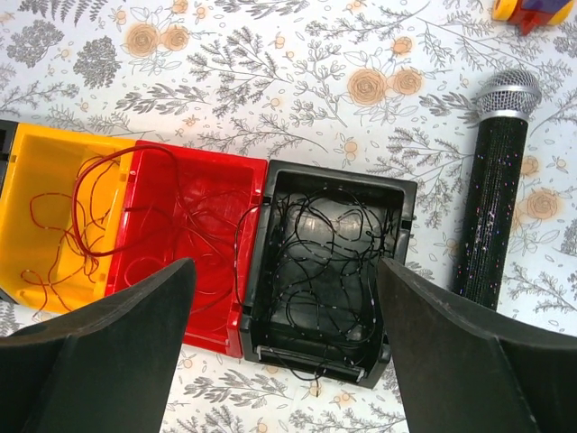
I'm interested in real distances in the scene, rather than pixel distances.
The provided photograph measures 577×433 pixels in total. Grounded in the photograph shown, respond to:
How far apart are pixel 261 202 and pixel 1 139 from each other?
26.2 centimetres

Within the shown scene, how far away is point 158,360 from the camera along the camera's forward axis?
10.8 centimetres

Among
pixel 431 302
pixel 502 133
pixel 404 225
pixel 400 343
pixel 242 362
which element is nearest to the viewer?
pixel 431 302

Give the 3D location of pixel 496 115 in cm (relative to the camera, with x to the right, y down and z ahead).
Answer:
(18.3, -9.2, 30.9)

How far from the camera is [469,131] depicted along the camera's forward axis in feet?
1.142

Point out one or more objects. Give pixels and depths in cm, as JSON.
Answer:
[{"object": "black microphone", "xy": [493, 194], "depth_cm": 30.5}, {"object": "red bin", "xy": [144, 180], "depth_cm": 31.2}]

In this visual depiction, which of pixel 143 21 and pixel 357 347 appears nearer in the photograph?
pixel 357 347

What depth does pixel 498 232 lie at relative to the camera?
0.304 meters

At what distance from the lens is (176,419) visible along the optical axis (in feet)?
1.194

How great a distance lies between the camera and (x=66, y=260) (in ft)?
1.268

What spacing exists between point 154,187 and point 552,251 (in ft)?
1.231

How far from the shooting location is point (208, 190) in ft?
1.227

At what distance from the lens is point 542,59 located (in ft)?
1.130

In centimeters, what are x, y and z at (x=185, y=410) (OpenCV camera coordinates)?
(-10.7, 19.7, 36.3)

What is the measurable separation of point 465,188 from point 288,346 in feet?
0.743

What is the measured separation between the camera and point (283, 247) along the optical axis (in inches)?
14.06

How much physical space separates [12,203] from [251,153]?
9.00 inches

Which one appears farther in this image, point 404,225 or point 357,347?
point 357,347
